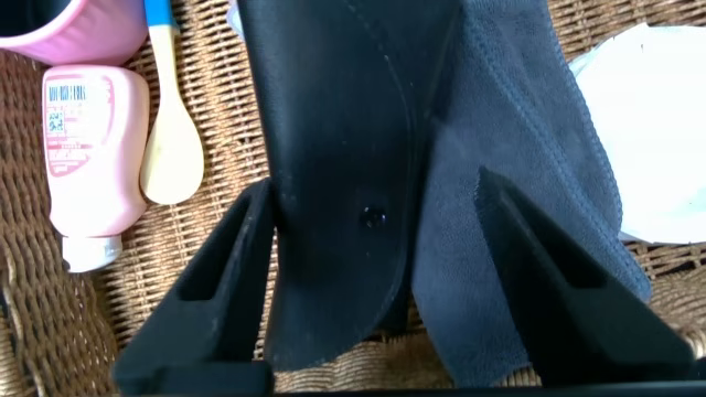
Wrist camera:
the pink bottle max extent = 10.5 cm
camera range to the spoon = 20.8 cm
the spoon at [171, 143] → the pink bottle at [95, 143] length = 3.7 cm
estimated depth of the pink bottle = 18.9 cm
